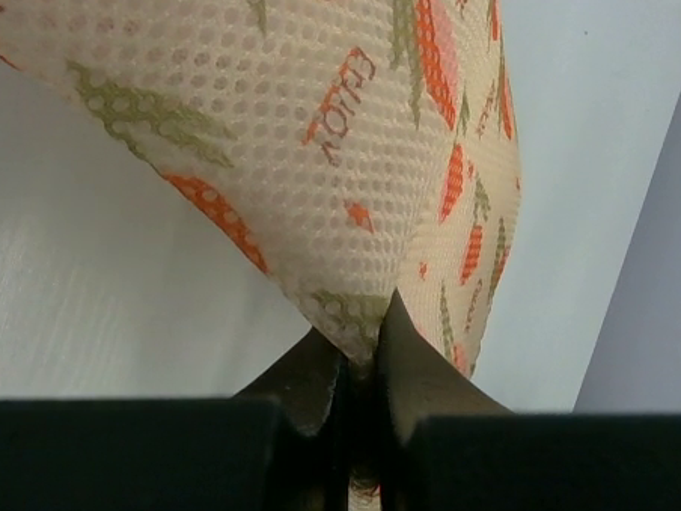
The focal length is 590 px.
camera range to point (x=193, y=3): 7.7 cm
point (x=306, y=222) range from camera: 9.4 cm
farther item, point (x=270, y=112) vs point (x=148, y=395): Point (x=148, y=395)
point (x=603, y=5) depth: 41.0 cm
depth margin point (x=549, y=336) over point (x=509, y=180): 30.3 cm
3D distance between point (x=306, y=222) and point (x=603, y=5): 41.2 cm
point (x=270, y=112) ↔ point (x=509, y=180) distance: 15.3 cm
